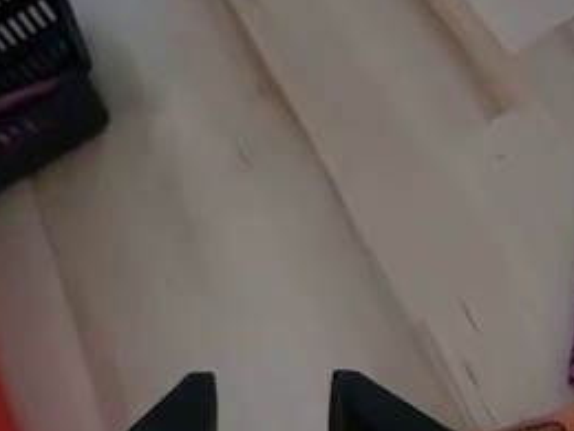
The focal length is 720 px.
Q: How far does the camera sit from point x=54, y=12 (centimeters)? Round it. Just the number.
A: 38
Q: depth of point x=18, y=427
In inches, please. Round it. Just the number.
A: 12
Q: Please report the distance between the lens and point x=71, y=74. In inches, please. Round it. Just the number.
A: 14
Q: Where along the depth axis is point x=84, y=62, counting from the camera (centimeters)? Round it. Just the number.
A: 34
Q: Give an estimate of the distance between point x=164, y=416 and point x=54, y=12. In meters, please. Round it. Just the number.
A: 0.34
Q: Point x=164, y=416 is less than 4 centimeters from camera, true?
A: no
